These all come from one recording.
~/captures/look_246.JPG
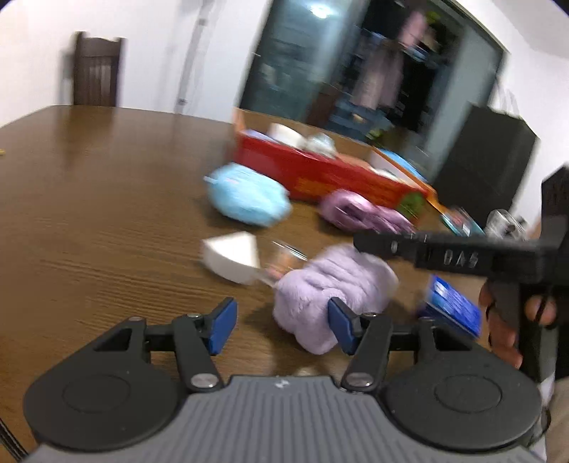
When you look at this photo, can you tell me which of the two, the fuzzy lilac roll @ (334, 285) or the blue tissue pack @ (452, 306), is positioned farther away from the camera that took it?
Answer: the blue tissue pack
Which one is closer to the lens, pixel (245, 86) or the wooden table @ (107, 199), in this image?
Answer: the wooden table @ (107, 199)
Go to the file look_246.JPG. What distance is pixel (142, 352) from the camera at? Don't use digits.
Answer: seven centimetres
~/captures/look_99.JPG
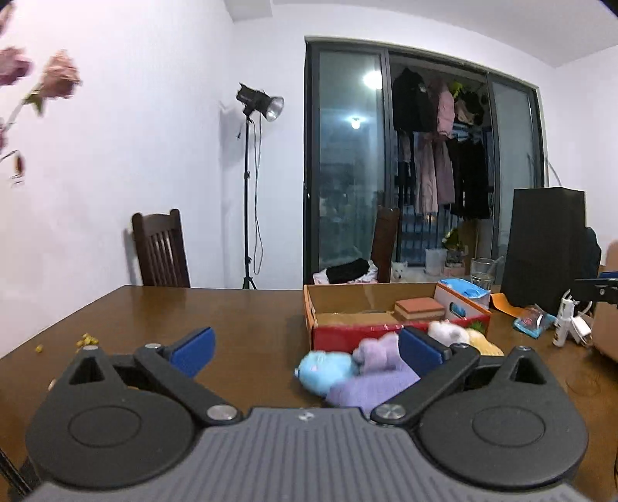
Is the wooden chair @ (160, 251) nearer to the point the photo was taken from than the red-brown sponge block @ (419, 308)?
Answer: no
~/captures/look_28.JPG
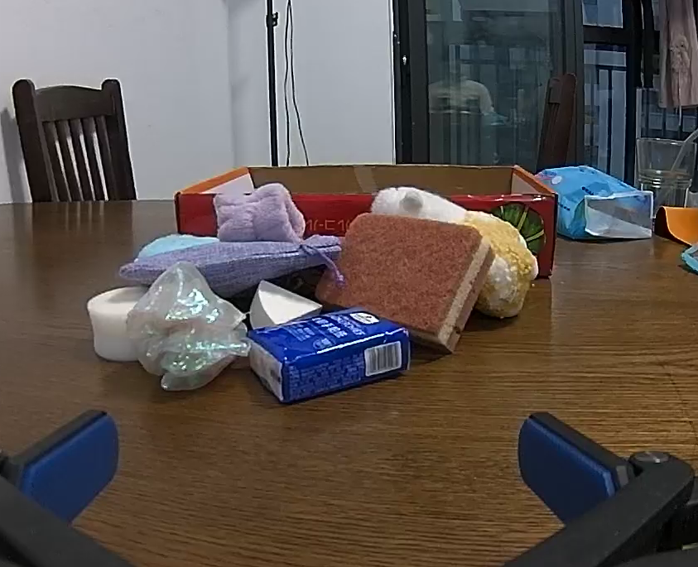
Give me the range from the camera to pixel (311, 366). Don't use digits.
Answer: thirty centimetres
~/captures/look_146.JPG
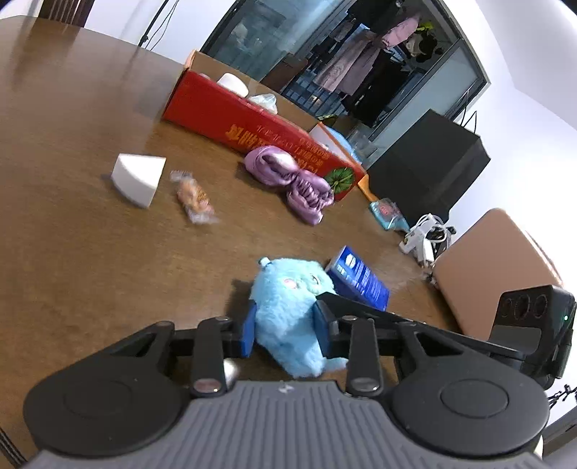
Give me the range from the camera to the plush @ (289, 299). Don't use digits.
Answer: fifteen centimetres
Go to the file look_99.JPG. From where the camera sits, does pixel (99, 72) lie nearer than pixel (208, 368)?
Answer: no
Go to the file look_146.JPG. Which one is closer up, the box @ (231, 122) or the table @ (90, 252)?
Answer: the table
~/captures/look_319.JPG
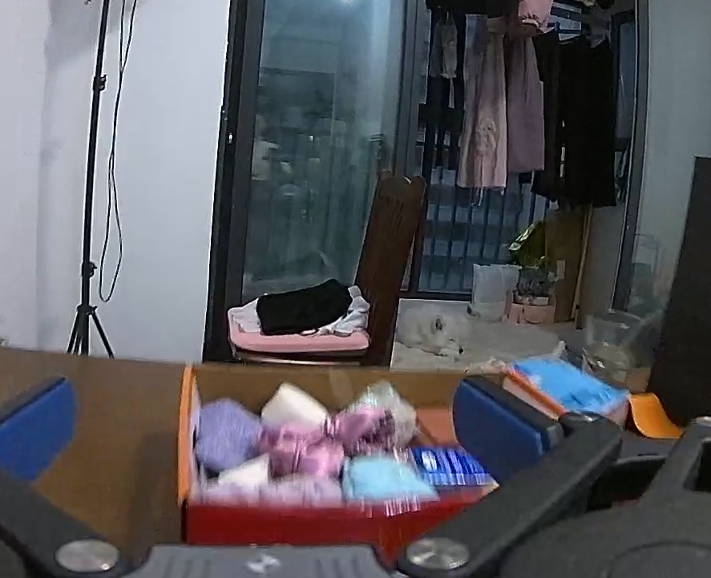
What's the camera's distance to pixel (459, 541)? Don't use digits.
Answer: seven centimetres
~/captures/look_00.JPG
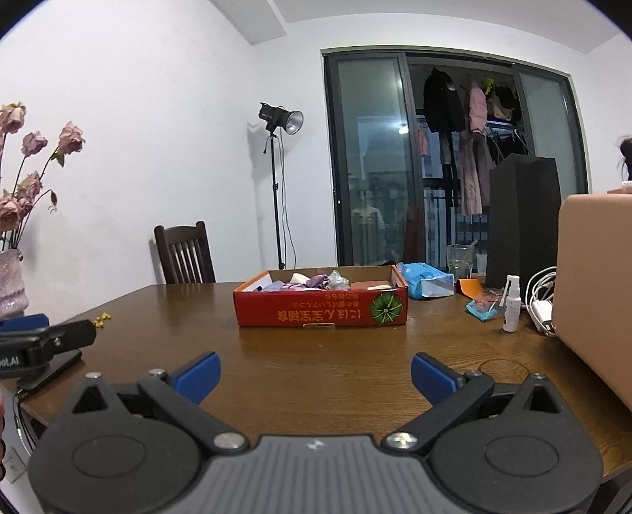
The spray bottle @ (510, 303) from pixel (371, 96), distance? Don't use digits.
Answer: two hundred twelve centimetres
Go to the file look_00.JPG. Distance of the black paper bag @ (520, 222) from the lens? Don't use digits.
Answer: forty-seven centimetres
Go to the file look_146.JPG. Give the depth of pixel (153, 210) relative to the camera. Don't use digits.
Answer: eighteen centimetres
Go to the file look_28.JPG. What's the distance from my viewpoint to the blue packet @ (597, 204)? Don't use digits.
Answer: sixty centimetres
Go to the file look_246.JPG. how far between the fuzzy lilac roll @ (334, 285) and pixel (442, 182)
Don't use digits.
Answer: sixty-eight centimetres
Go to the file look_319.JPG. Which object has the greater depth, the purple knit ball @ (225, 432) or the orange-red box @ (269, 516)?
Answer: the purple knit ball
